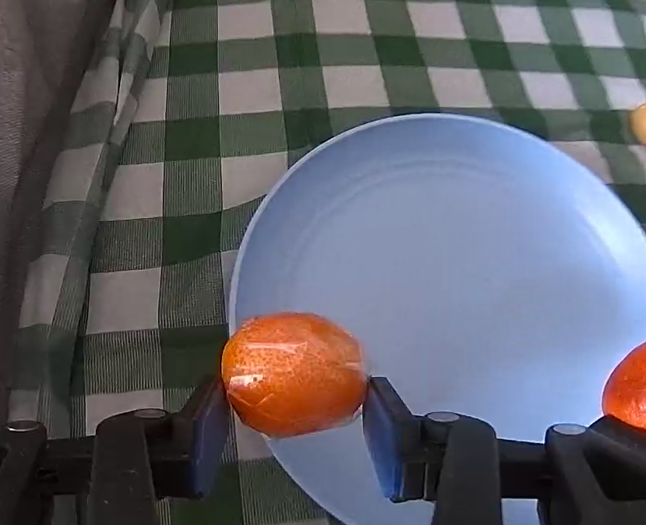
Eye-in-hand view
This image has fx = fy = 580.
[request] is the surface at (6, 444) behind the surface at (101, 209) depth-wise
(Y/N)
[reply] N.
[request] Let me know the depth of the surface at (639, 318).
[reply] ~9.5 inches.
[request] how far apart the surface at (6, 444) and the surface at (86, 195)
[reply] ~7.0 inches.
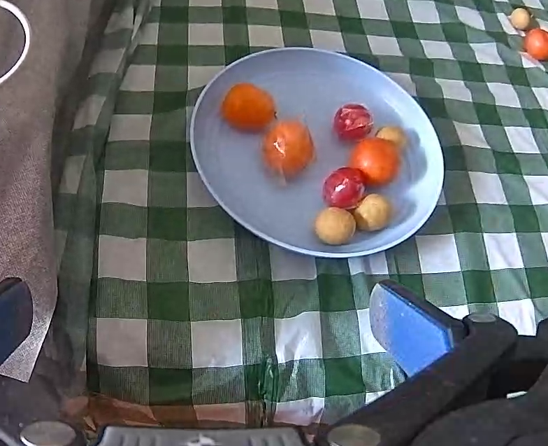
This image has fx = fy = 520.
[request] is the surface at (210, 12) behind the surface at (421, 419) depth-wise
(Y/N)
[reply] Y.
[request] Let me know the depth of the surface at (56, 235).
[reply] ~12.4 inches.
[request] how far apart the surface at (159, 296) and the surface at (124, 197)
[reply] ~3.1 inches.
